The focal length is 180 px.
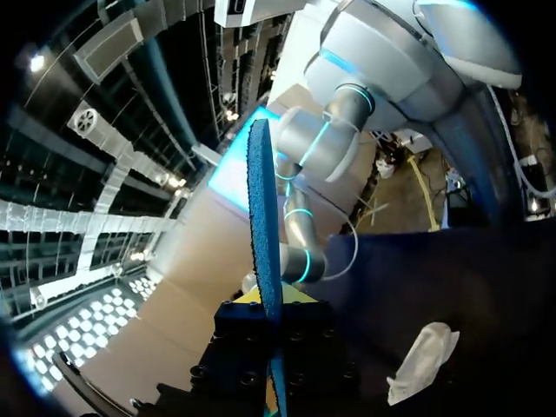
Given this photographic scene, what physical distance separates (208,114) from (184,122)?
1.292 meters

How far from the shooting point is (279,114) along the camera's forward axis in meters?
2.212

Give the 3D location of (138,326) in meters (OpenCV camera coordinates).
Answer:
(-1.744, 1.431, 1.485)

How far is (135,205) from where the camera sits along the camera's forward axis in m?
4.658

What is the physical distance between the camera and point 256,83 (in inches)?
220.51

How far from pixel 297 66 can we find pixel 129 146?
12.329 feet

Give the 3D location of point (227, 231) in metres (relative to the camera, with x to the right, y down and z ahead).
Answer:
(-0.642, 0.241, 2.323)

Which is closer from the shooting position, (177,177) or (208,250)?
(208,250)

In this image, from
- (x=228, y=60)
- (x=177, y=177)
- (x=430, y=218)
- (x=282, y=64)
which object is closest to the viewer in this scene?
(x=430, y=218)

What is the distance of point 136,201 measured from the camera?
4.663m

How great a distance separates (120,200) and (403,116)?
5.895 meters

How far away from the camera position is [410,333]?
0.302 m

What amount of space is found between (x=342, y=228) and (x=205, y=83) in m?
5.321

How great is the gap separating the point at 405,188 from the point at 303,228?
1812mm

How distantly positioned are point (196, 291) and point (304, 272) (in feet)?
8.120

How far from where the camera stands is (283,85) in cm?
290.5

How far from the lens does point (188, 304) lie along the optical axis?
2.241 m

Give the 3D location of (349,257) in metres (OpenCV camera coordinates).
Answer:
(0.345, 0.211, 0.803)

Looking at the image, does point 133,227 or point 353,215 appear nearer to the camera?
point 353,215

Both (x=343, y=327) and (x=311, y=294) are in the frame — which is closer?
(x=343, y=327)

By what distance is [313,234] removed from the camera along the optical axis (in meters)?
0.545

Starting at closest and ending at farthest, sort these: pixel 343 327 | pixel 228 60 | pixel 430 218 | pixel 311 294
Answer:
pixel 343 327 → pixel 311 294 → pixel 430 218 → pixel 228 60

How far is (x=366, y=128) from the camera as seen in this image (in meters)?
0.521
